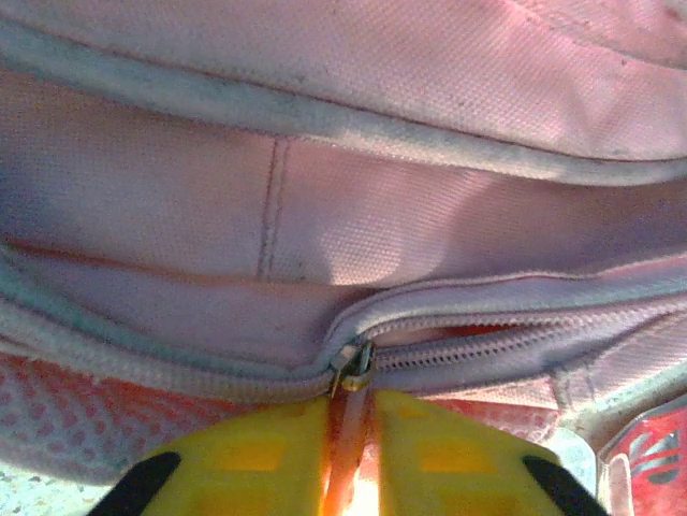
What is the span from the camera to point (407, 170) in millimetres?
81

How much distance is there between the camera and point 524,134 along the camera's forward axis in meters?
0.077

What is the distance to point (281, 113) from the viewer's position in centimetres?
6.3

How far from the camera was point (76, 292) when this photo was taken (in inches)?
2.94

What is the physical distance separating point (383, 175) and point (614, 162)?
0.158 ft

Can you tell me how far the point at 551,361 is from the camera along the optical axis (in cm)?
10.1

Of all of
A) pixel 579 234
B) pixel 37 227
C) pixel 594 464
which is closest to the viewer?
pixel 37 227

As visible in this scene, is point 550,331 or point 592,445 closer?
point 550,331

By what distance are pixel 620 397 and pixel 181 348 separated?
178mm

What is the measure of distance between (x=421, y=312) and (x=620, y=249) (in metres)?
0.052

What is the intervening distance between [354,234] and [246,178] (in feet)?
0.074

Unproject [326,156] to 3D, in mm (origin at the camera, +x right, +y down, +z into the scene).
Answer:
(-3, -18, 76)

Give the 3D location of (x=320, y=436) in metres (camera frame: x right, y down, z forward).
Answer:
(-0.004, 0.032, 0.074)

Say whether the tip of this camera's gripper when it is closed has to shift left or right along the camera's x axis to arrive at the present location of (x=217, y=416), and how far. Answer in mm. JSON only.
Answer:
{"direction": "left", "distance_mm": 27}

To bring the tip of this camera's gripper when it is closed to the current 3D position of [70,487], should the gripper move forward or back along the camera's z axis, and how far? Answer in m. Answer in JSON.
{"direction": "forward", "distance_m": 0.028}

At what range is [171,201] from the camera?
0.073 metres

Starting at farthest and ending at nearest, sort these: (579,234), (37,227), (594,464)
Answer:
(594,464), (579,234), (37,227)

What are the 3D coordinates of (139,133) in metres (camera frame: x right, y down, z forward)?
(-0.034, -0.021, 0.070)

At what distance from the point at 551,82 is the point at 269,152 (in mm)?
54

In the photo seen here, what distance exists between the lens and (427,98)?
0.069 m

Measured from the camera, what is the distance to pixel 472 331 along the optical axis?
9.8 cm

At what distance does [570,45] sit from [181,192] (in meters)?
0.077

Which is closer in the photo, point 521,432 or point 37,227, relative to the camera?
point 37,227

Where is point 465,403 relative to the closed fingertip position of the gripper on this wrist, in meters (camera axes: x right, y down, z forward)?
(0.029, 0.002, 0.010)

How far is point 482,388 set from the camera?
98 millimetres

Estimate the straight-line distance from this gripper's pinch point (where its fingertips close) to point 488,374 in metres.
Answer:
0.033

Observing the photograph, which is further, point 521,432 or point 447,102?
point 521,432
